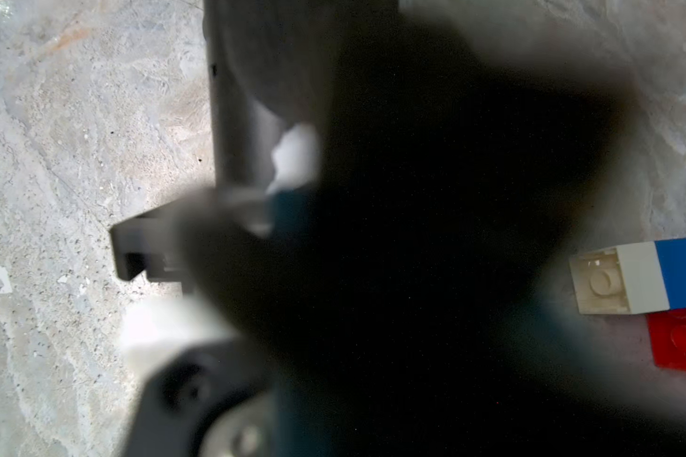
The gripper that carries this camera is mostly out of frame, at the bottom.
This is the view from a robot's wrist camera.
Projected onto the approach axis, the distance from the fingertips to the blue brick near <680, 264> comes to 7.4 cm.
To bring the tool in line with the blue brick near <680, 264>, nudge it right.
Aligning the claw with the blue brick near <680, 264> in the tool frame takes 17.1 cm right and 2.3 cm up.
